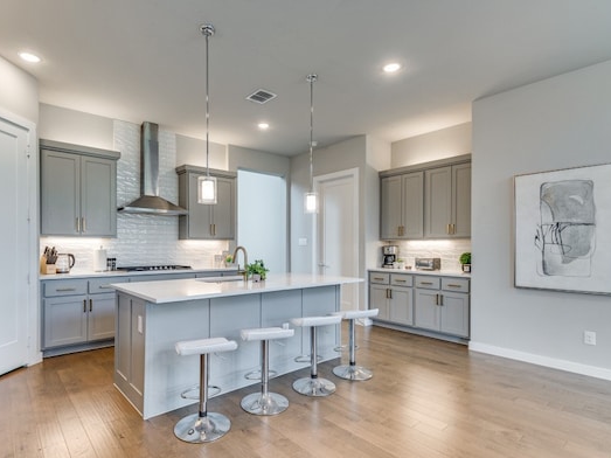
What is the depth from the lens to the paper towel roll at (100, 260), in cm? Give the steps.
Opposite edges: (100, 247), (100, 271)
True span across the line of sight ≈ 32.2 cm
Apparent span = 271 - 247 = 24 px
Focal length ≈ 350 px
Distance = focal length · true span / apparent span = 350 · 32.2 / 24 = 469.6 cm
